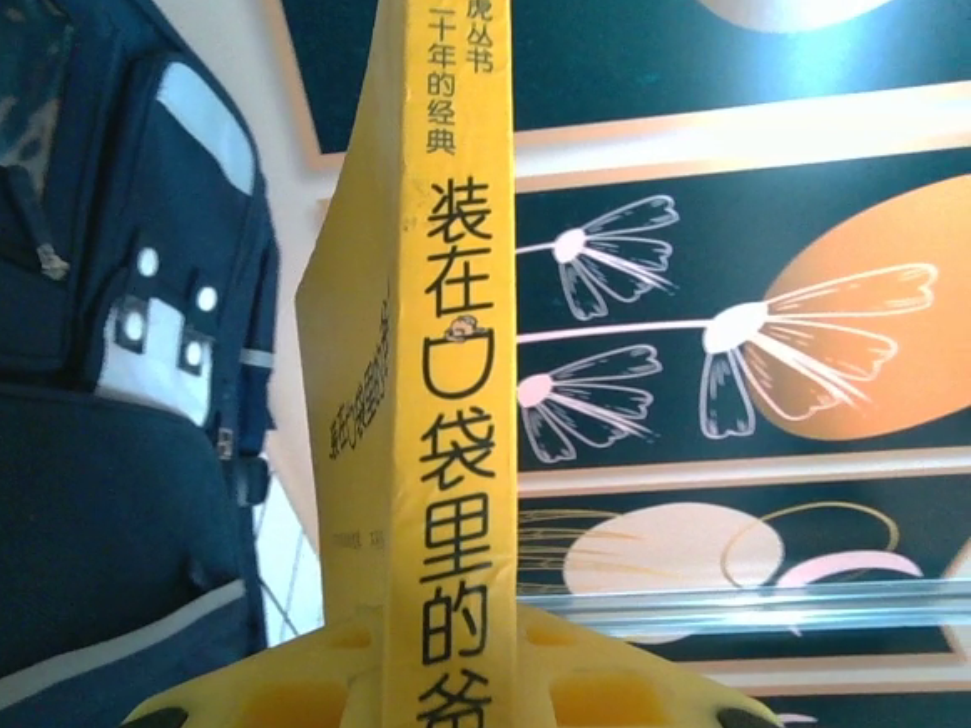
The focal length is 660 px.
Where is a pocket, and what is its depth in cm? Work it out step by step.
Position in the image: (174, 256)
Edges: (153, 405), (200, 71)
Size in the image = √((200 − 153)² + (405 − 71)²) = 337 px
Physical size ≈ 17.7 cm
Depth = focal length × physical size / size in the image = 660 × 17.7 / 337 = 34.7 cm
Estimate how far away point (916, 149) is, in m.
0.42
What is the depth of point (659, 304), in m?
0.52
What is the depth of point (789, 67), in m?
0.39
